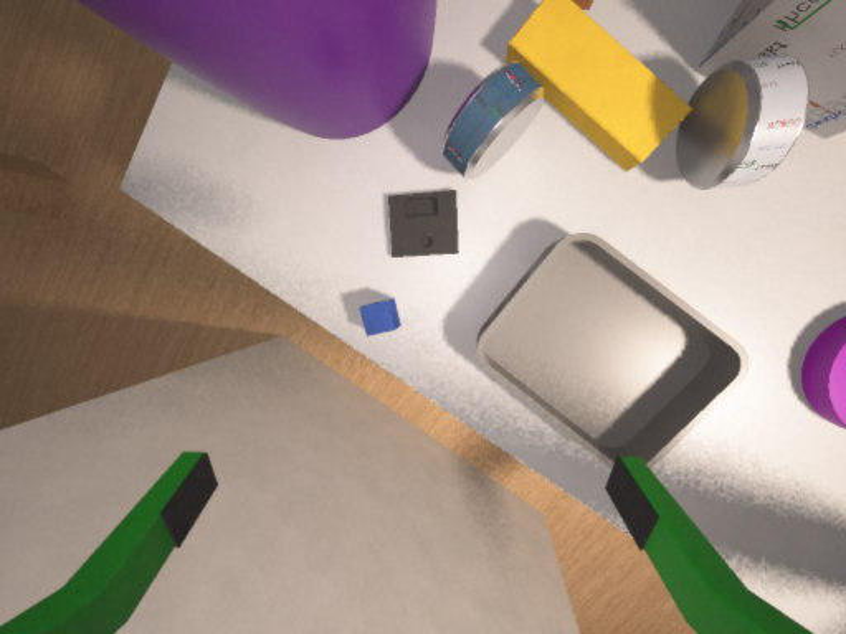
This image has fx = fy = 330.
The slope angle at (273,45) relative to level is 87 deg.
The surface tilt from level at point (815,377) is 90 deg.
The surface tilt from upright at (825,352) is 0 deg.
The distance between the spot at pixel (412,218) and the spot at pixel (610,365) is 24.0 cm.
